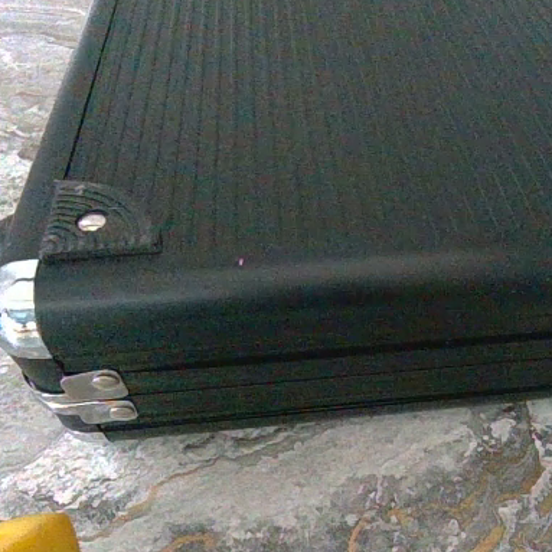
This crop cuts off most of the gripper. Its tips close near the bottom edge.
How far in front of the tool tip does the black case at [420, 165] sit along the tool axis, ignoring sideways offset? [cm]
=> ~7.9 cm.
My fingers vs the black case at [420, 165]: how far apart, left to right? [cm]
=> Right 1.7 cm.
